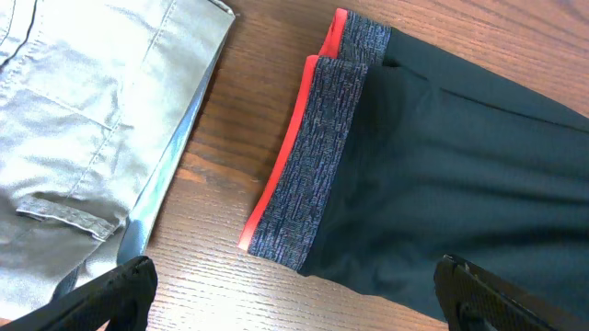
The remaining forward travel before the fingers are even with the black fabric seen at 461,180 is 14.2 cm.
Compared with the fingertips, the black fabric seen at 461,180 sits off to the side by 13.3 cm to the right.
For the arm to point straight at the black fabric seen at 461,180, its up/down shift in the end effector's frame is 4.5 cm down.
